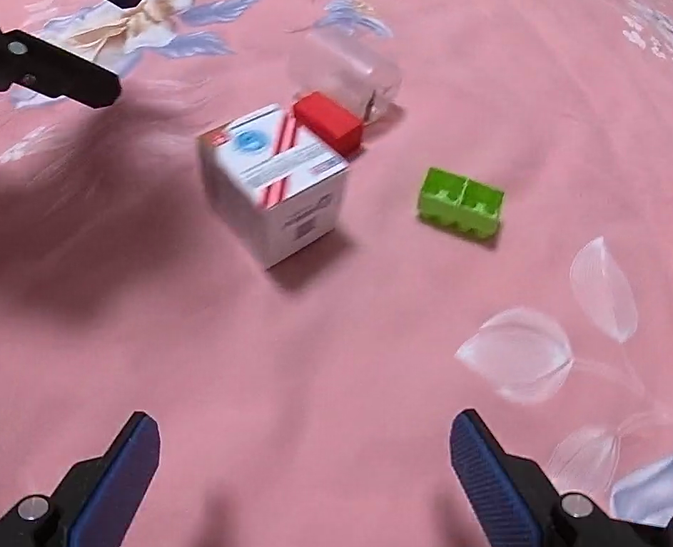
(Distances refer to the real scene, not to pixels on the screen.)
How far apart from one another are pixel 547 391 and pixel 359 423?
8.8 centimetres

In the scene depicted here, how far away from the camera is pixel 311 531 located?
0.14 m

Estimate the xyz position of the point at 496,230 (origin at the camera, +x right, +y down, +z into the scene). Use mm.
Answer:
(85, -24, 222)

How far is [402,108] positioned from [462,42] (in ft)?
0.38

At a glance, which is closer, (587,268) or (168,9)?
(587,268)

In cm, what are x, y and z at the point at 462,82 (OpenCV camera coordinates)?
(9.2, -13.8, 28.5)

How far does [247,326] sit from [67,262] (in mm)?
103

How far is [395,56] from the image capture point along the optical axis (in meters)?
0.29

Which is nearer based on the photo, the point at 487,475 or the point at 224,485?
the point at 487,475

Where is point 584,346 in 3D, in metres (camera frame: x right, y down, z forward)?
(0.123, 0.034, 0.189)

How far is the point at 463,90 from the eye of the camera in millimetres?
281

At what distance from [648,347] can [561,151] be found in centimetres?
13.9

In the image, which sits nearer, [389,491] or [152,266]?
[389,491]

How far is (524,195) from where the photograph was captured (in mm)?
237

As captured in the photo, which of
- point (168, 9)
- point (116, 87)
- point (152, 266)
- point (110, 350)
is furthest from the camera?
point (168, 9)

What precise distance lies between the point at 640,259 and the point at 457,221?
0.12 metres

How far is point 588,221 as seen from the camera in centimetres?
23.0

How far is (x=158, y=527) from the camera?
0.14 m

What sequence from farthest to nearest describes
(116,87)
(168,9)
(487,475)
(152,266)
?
(168,9), (152,266), (116,87), (487,475)

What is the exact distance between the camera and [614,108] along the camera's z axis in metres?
0.30

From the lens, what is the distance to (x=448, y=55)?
11.86 inches

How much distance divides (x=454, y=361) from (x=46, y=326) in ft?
0.62

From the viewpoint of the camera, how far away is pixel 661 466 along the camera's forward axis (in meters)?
0.16
